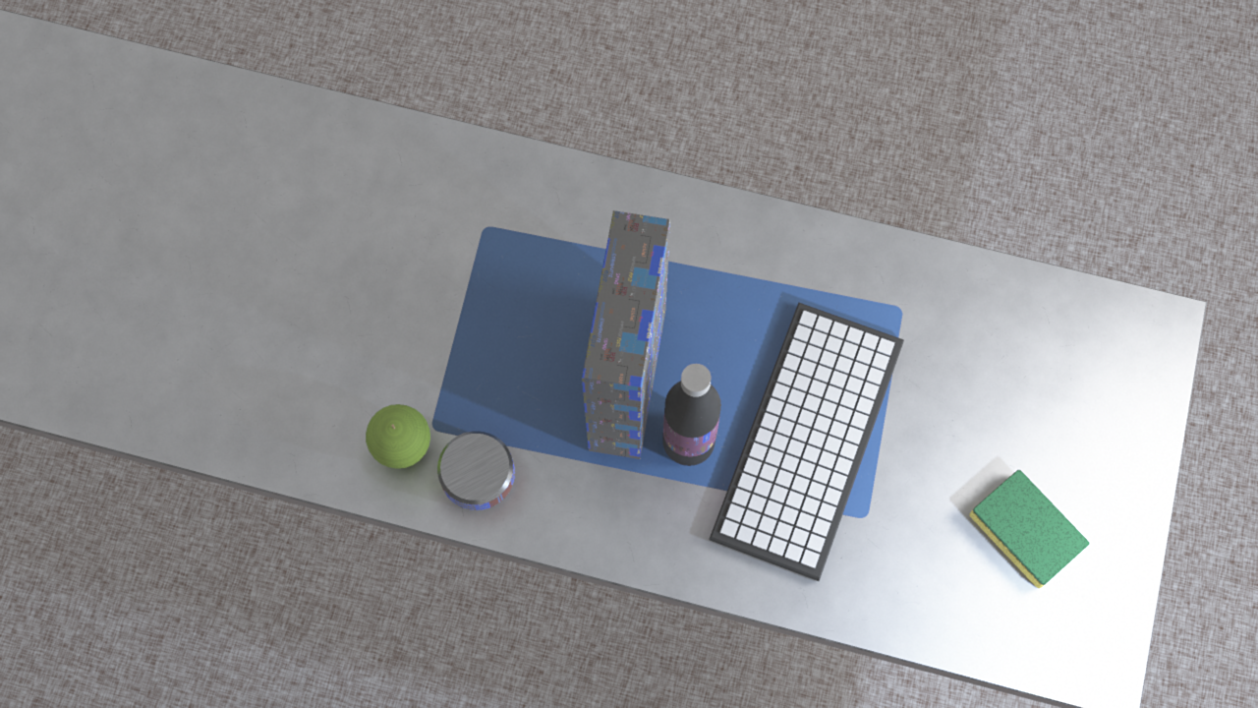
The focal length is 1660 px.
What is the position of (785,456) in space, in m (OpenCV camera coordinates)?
(0.177, 0.116, 1.873)

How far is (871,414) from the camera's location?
1.892 meters

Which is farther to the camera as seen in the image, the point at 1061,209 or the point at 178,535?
the point at 1061,209

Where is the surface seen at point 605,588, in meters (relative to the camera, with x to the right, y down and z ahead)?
(-0.038, 0.387, 2.737)

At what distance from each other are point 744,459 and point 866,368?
178mm

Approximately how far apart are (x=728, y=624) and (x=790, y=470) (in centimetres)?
90.6

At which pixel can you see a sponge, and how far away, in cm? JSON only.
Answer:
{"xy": [1029, 529], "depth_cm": 183.6}

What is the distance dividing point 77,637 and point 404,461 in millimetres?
1140

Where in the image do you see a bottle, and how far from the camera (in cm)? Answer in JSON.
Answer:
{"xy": [691, 417], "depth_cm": 173.7}

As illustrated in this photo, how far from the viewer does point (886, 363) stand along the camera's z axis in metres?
1.909

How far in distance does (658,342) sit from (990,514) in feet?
1.370

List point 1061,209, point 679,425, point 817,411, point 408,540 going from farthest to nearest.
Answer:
point 1061,209 → point 408,540 → point 817,411 → point 679,425

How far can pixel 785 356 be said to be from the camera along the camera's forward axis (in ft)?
6.282

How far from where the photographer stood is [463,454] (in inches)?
73.06

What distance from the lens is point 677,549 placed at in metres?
1.857

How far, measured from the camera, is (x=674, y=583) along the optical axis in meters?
1.844

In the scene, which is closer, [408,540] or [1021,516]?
[1021,516]

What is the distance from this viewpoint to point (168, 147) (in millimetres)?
2019

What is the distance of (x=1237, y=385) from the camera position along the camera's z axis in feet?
9.346
